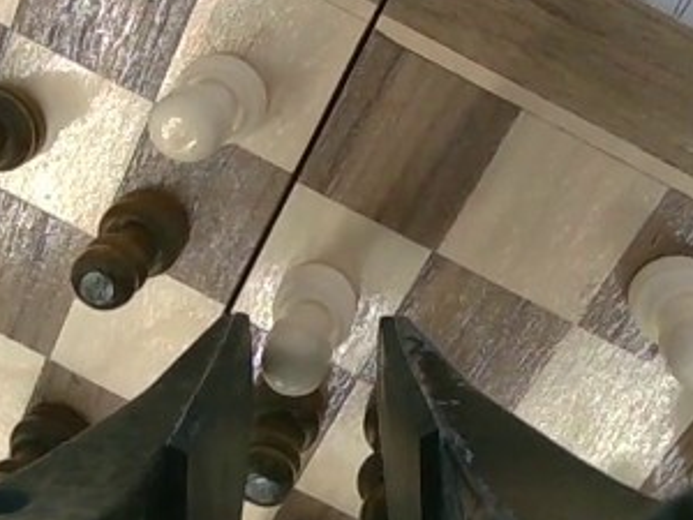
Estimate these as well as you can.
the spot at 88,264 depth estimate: 15 centimeters
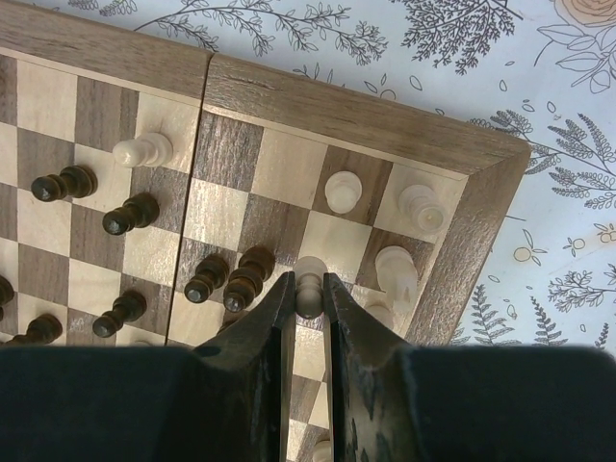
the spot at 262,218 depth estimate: 18 centimeters
